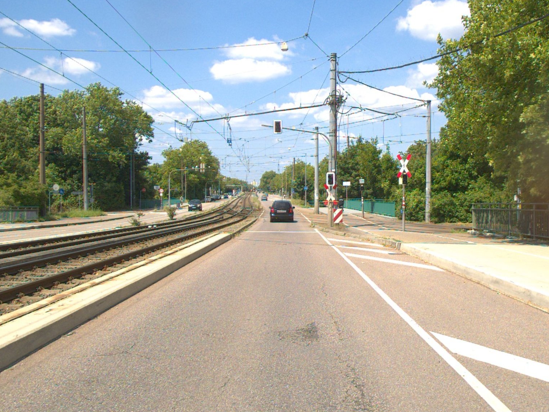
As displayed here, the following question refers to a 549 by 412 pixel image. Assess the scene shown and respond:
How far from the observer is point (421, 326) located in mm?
7321

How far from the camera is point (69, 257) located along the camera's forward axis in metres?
14.9

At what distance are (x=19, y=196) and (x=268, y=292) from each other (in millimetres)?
45097

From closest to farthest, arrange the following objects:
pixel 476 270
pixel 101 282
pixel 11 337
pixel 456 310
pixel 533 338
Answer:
pixel 11 337 → pixel 533 338 → pixel 456 310 → pixel 101 282 → pixel 476 270

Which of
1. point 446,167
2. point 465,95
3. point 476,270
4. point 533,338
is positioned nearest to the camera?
point 533,338

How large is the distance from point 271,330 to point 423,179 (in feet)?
125

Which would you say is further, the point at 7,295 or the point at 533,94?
the point at 533,94

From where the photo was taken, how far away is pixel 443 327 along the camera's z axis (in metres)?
7.32

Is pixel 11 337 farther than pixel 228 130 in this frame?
No

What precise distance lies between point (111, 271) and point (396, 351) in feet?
24.5

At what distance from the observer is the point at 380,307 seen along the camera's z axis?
876 cm

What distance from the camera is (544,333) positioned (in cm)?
693

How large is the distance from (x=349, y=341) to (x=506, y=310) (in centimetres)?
325

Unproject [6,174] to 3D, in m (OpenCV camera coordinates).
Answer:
(-21.99, -2.50, 49.26)

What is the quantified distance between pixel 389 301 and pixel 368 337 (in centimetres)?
258

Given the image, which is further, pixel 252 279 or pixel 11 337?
pixel 252 279

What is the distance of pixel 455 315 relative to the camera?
8.11 meters

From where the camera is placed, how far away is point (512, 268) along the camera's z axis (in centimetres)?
1160

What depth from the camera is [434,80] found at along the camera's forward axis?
818 inches

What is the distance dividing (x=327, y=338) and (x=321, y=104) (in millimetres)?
31951

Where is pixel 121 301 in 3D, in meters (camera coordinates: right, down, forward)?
(-2.36, 1.40, 9.13)

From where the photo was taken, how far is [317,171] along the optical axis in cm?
6010

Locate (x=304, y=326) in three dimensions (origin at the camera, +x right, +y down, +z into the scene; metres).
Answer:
(0.39, 1.47, 7.46)
